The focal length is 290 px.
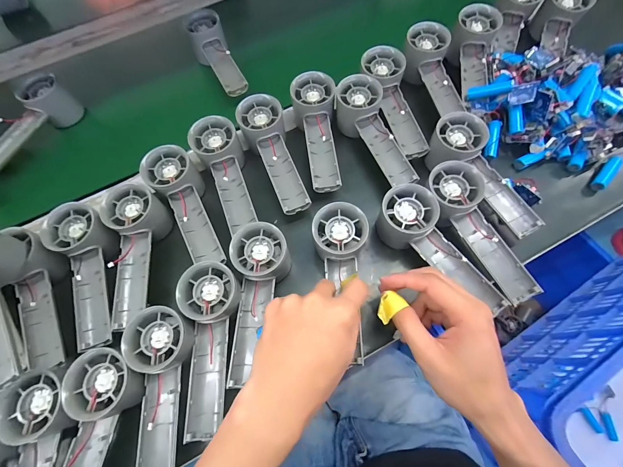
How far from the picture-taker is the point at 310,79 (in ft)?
1.22

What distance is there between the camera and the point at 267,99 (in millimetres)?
355

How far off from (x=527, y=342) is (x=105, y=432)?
0.75m

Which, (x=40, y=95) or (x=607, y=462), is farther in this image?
(x=607, y=462)

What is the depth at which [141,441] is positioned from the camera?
25.6cm

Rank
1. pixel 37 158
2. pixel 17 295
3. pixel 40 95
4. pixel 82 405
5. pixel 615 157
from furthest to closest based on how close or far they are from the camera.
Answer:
1. pixel 37 158
2. pixel 40 95
3. pixel 615 157
4. pixel 17 295
5. pixel 82 405

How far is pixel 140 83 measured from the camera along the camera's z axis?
0.47m

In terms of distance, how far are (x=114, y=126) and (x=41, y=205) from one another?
0.17 metres

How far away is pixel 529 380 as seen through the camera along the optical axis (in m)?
0.46

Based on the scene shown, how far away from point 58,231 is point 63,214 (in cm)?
2.0

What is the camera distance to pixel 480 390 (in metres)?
0.21

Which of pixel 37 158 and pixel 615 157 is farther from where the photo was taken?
pixel 37 158

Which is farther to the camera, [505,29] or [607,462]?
[607,462]

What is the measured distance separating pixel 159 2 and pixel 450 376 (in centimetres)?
73.0

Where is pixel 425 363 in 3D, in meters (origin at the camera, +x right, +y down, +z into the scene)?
(0.091, 0.103, 0.227)

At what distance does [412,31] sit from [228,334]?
0.45 m

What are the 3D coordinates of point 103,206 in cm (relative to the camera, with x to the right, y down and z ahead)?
(-23.0, -3.0, 31.7)

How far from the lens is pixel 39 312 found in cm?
30.6

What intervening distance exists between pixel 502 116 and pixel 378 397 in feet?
1.33

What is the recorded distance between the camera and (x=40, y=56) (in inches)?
19.85

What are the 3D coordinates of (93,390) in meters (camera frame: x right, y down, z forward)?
(-0.198, 0.142, 0.259)

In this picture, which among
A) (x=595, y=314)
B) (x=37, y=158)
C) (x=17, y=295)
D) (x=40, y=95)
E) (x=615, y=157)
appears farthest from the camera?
(x=595, y=314)

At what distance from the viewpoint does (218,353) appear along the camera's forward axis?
284 millimetres
